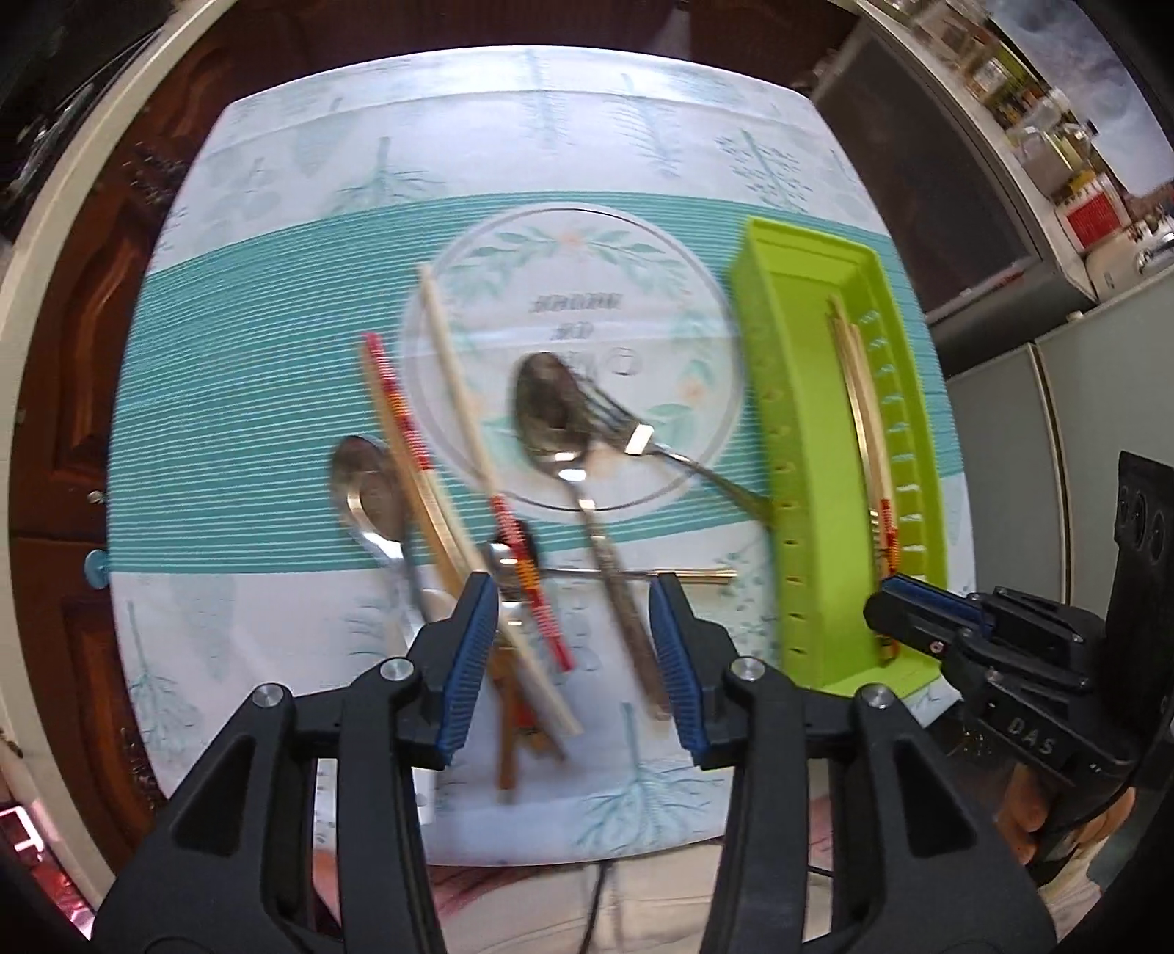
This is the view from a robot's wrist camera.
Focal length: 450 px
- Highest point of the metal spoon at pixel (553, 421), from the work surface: 1 inch.
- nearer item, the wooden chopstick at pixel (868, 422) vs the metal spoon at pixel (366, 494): The metal spoon.
